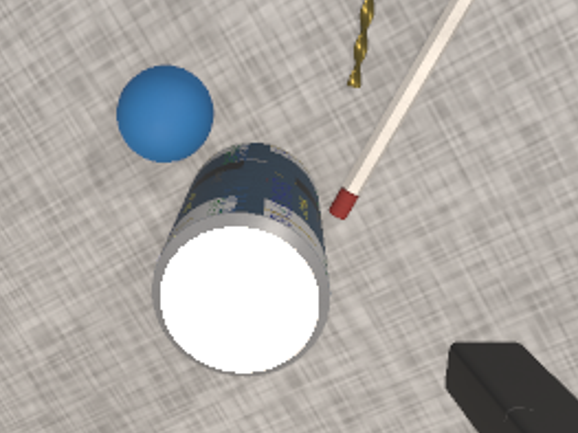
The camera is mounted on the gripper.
Prompt: how about the pencil at x=414, y=82, is it farther than 32 inches from the camera
Response: no

Prompt: Find the distance between the ball at x=165, y=113 and the camera. Measure in inches.
Response: around 13.3 inches

Prompt: The can at x=245, y=264 closer than 26 inches to the lens?
Response: yes

Prompt: the point at x=220, y=179 further from lens than the point at x=502, y=187
Response: no

Prompt: Give me the range from the camera to the point at x=535, y=264. Measure in inches.
Response: around 16.1 inches

Prompt: Say how far the ball at x=165, y=113 is from the pencil at x=414, y=82. Measure in inches.
Response: around 4.6 inches

Prompt: I'd like the distance from the camera to the point at x=192, y=379. Measure in inches.
Response: around 17.0 inches

Prompt: What is the depth value of the point at x=372, y=113? Measure in inches.
Response: around 15.2 inches

